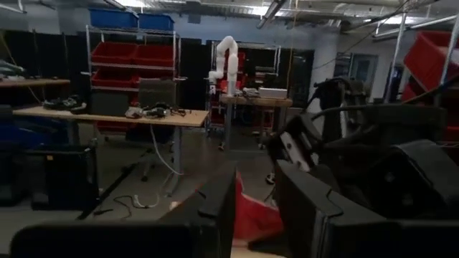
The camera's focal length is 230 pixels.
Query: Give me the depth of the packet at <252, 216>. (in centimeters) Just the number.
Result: 13.7
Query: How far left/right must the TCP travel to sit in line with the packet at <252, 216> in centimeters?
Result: right: 0.3
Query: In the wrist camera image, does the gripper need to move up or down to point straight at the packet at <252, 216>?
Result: down
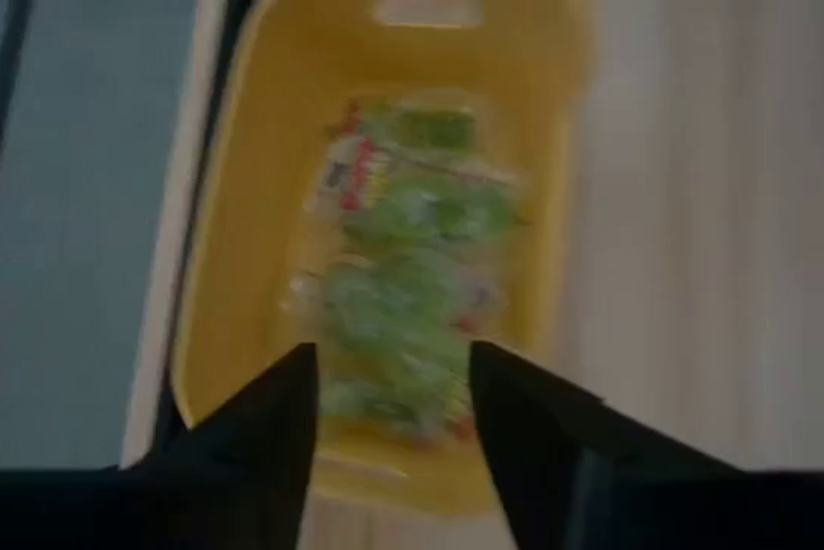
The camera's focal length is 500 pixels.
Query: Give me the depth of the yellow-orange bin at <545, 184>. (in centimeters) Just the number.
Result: 15.5
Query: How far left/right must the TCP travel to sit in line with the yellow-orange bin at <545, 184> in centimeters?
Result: right: 5.4
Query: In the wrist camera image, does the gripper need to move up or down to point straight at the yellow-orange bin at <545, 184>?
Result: up
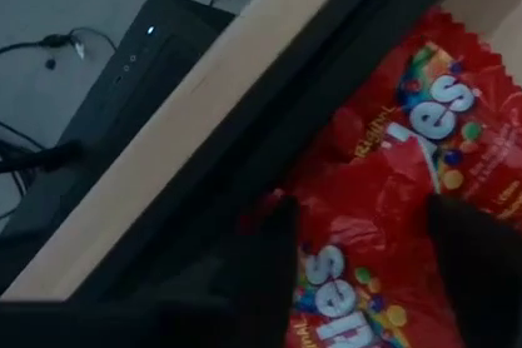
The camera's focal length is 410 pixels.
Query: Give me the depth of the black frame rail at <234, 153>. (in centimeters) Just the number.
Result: 10.0
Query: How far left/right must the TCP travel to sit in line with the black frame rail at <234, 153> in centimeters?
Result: left: 3.2
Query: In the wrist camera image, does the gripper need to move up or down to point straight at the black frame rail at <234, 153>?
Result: up
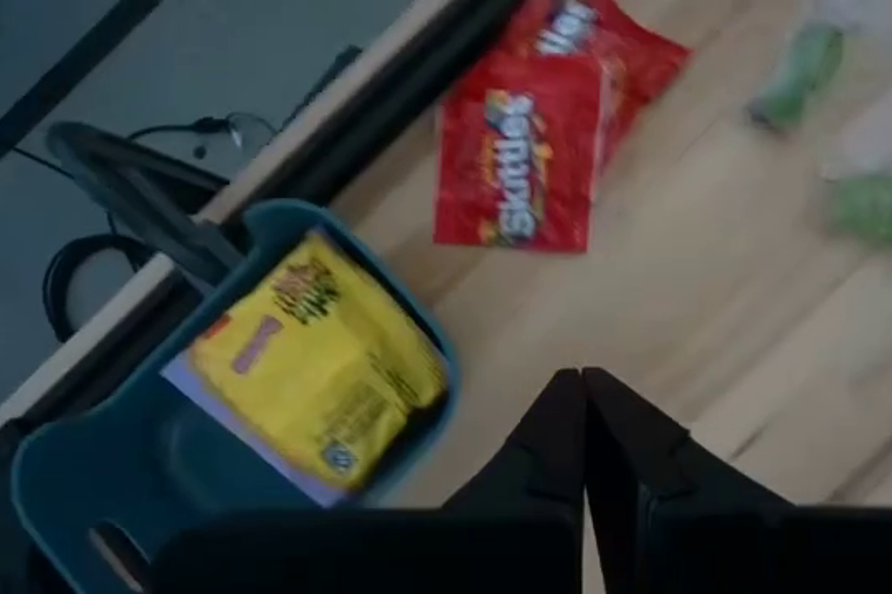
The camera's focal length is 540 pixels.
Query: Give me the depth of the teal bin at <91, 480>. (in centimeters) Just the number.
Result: 20.8
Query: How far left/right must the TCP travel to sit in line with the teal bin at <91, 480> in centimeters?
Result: left: 18.0
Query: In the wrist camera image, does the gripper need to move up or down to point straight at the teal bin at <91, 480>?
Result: down
